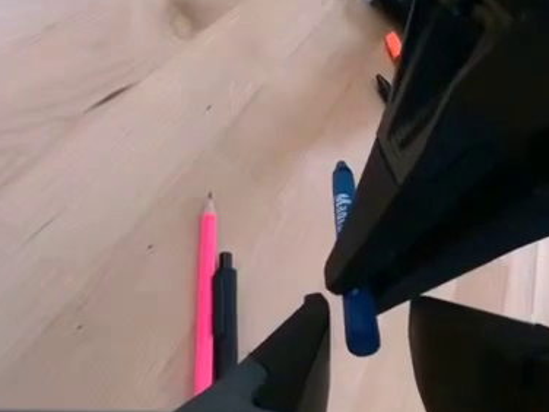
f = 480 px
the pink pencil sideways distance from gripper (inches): left by 2.6
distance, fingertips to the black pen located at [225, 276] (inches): 5.1
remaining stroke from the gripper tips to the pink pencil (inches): 5.2
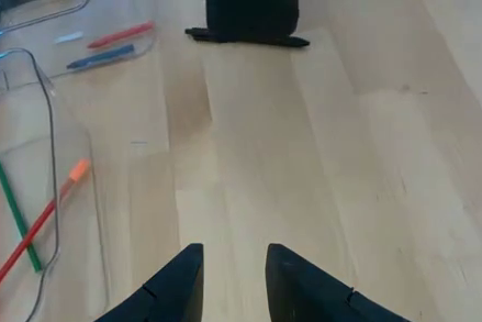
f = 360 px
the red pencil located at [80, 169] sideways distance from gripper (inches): left by 5.6
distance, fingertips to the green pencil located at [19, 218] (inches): 13.1
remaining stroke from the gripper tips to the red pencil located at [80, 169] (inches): 10.6
